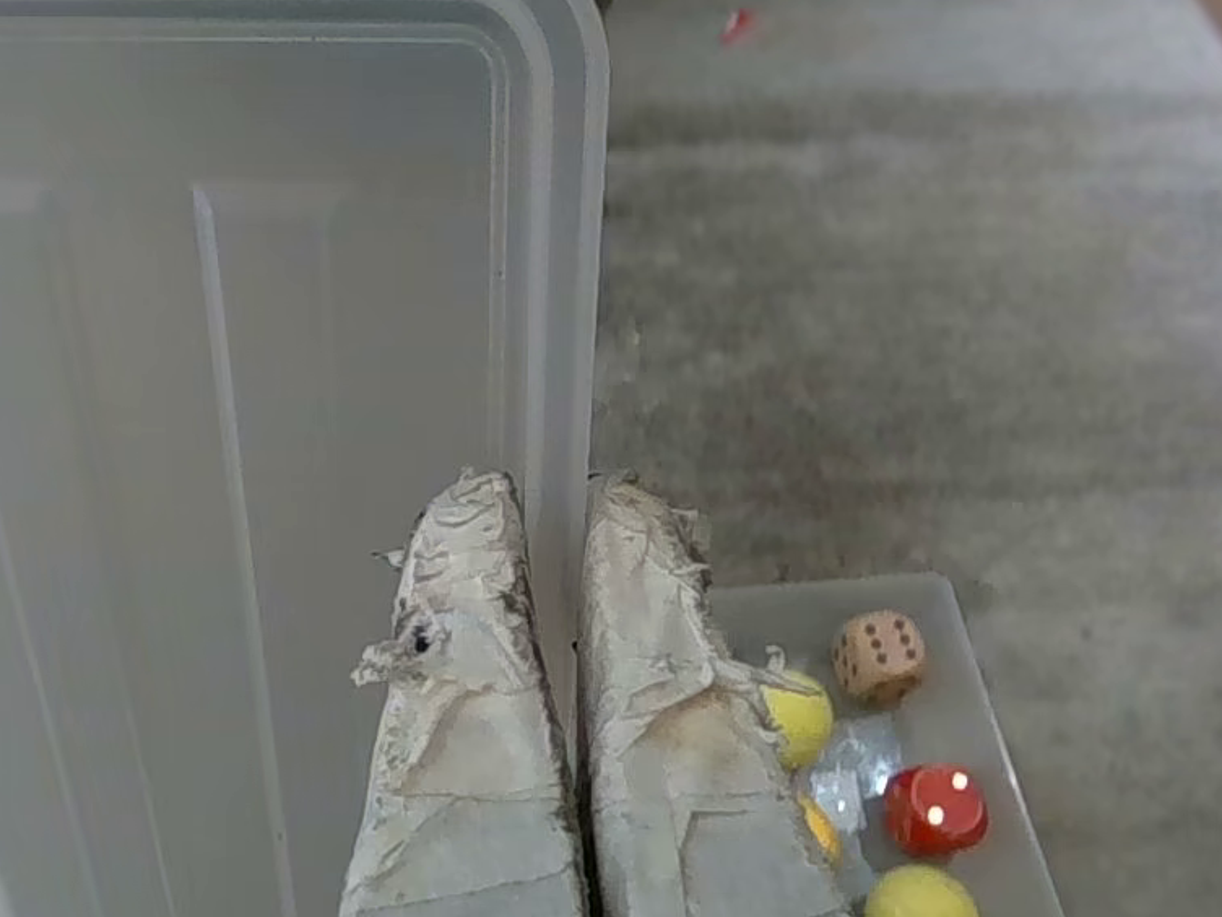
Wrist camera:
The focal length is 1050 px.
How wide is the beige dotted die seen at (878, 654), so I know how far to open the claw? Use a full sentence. The width across the beige dotted die seen at (878, 654) works out to 6.0 cm.
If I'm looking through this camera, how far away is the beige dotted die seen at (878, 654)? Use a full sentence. From the viewpoint of this photo, the beige dotted die seen at (878, 654) is 70.9 cm away.
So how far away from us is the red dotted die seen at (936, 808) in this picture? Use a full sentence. The camera sees the red dotted die seen at (936, 808) at a depth of 65.8 cm.
